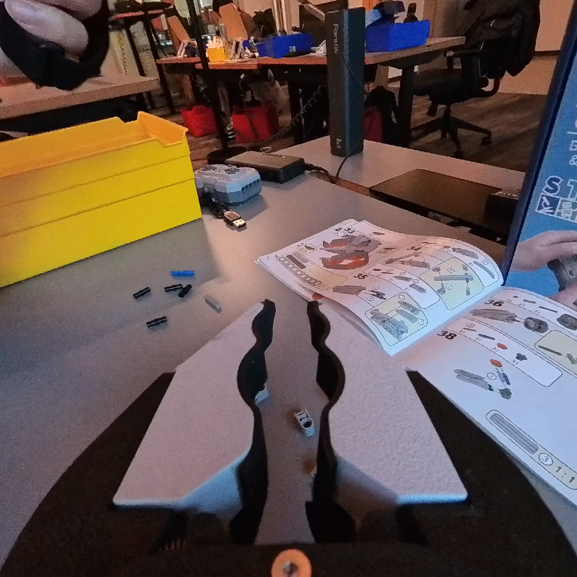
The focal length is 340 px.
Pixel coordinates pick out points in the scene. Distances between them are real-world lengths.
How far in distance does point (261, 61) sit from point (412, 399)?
3.102 metres

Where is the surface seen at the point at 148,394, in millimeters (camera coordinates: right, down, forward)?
(-36, 28, 85)

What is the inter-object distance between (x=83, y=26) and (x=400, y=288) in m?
0.247

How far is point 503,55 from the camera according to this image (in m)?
2.402

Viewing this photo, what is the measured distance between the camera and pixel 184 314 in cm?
29.8

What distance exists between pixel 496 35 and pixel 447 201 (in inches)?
101.43

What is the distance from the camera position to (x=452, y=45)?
7.056 ft

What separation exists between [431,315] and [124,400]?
8.69 inches

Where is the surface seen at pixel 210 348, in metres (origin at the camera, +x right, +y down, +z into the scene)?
(-0.024, 0.020, 0.104)

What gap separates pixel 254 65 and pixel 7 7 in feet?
9.783

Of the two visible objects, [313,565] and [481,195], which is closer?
[313,565]

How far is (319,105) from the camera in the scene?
3.046 meters

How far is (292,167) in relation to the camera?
542 millimetres

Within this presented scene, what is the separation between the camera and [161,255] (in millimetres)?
398

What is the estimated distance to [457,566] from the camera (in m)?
0.045

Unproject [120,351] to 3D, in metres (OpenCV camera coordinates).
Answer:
(-0.133, 0.052, 0.269)

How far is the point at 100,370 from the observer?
25.4 cm

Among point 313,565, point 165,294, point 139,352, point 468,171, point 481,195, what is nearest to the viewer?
point 313,565

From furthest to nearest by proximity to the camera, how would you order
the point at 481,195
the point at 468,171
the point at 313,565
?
the point at 468,171, the point at 481,195, the point at 313,565

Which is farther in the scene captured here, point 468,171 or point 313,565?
point 468,171

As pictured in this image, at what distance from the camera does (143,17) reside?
16.641 feet

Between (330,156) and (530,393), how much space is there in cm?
52.5
